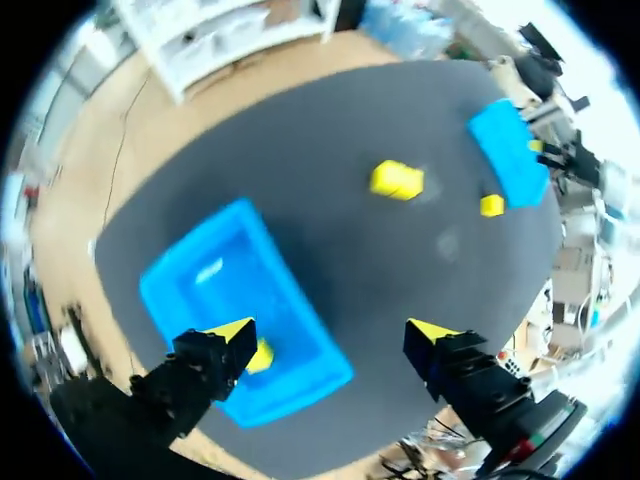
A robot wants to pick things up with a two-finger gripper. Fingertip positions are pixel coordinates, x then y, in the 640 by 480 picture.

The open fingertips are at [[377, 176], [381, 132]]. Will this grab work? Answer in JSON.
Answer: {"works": false, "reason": "finger_hits_object"}

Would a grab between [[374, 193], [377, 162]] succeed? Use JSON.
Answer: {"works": true}

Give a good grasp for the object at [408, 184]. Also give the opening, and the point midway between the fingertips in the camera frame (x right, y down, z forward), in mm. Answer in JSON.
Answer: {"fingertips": [[385, 207], [398, 160]], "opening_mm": 81, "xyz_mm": [90, -89, 285]}

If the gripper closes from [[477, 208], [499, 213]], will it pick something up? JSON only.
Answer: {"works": true}

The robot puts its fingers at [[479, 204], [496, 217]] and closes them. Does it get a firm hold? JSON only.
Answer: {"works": true}

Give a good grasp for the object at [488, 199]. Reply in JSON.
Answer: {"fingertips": [[484, 186], [489, 227]]}

